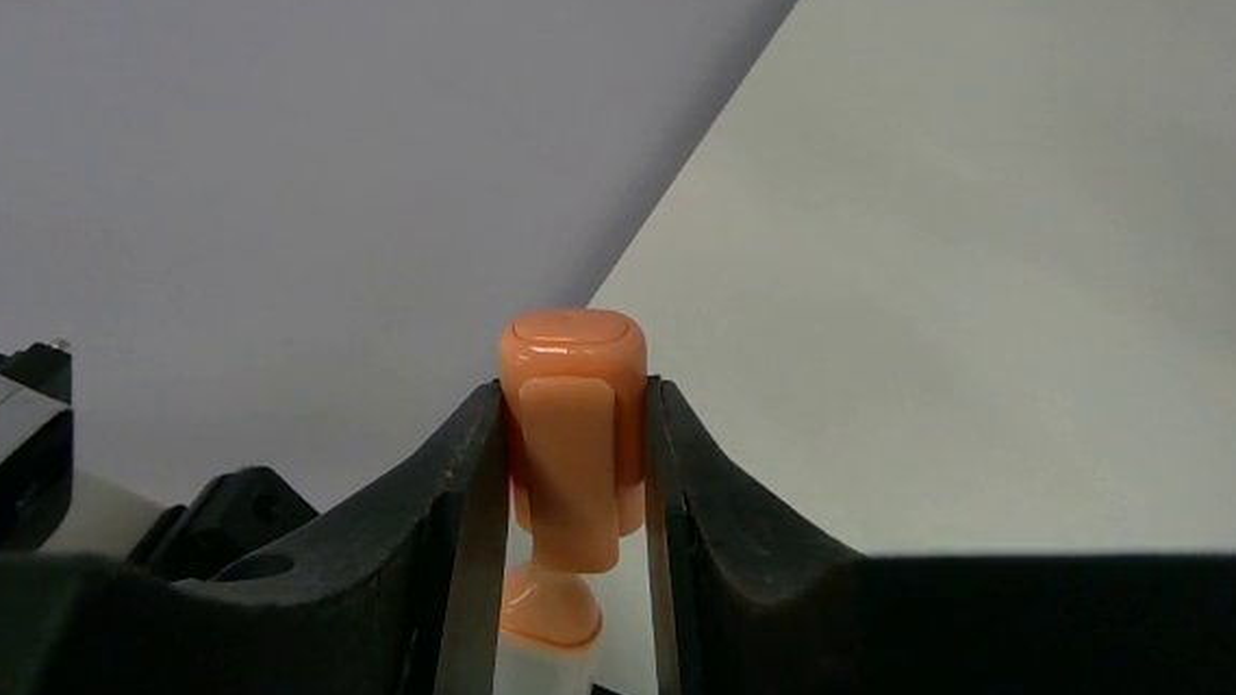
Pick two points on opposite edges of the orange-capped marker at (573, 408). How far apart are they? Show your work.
True span ≈ 4.4 cm
Endpoints: (573, 309), (573, 572)
Span in pixels = 572 - 309 = 263 px
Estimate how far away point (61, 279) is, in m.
0.499
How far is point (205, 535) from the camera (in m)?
0.204
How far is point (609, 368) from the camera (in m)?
0.129
